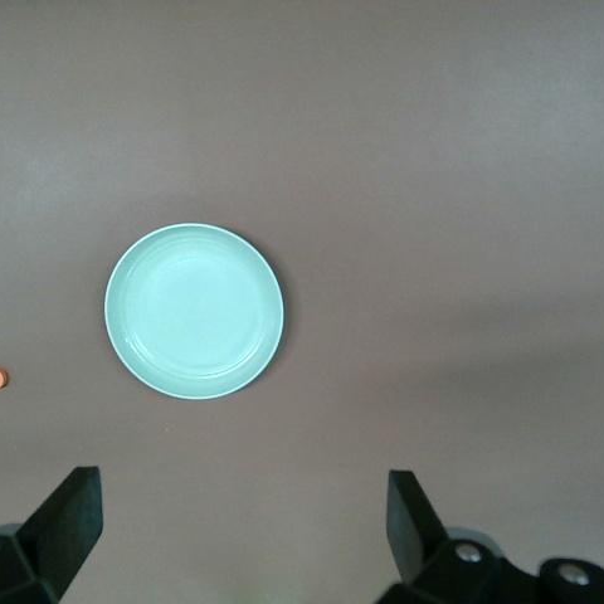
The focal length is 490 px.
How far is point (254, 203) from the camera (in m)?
0.543
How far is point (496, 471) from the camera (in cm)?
59.6
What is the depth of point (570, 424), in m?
0.585
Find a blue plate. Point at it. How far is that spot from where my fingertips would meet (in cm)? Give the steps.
Where the fingertips would meet: at (249, 481), depth ≈ 16.4 cm
Blue plate: at (193, 298), depth ≈ 55.9 cm
Ahead = object depth - fingertip depth = 55.9 - 16.4 = 39.5 cm
Right of the fingertips ≈ -9.0 cm
Down from the fingertips ≈ -6.6 cm
Distance = √(ahead² + right² + down²) = √(39.5² + (-9.0)² + (-6.6)²) = 41.0 cm
